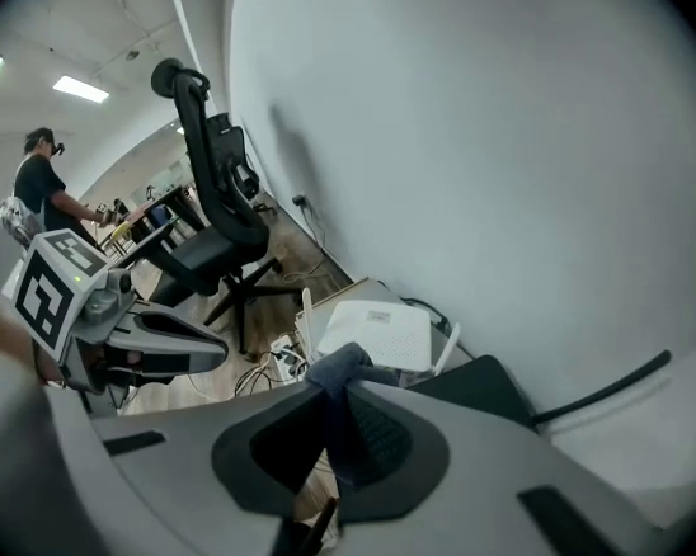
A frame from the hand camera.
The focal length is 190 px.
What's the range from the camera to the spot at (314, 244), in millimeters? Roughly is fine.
1349 mm
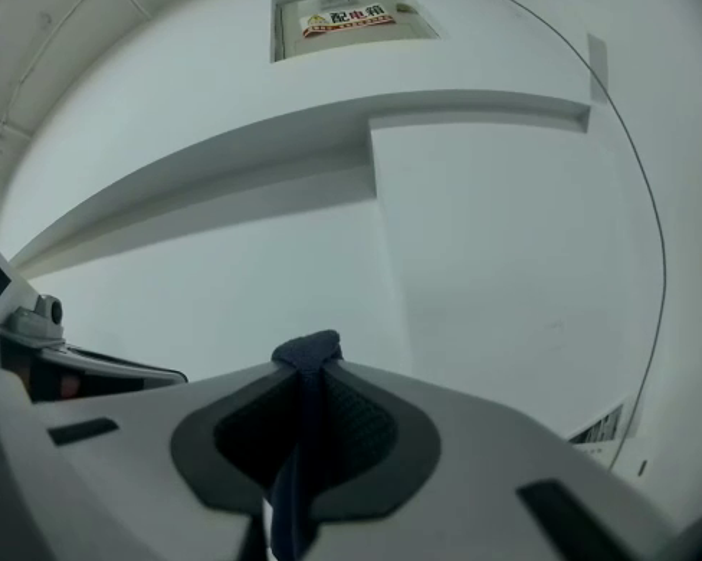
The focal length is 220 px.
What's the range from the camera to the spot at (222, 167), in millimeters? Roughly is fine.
465 mm
